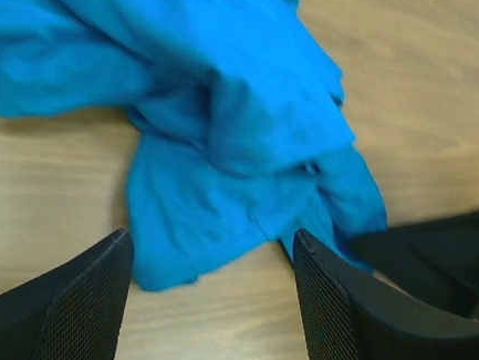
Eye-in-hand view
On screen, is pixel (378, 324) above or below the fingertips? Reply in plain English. Pixel (378, 324) appears below the fingertips in the picture.
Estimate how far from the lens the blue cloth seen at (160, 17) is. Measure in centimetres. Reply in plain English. Measured from the camera, the blue cloth seen at (160, 17) is 17.6 centimetres away.
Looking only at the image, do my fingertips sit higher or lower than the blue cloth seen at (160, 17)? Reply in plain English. The fingertips are lower in the image.
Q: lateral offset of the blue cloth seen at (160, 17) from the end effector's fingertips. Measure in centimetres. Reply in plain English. Measured left/right from the fingertips, the blue cloth seen at (160, 17) sits 2.1 centimetres to the left.
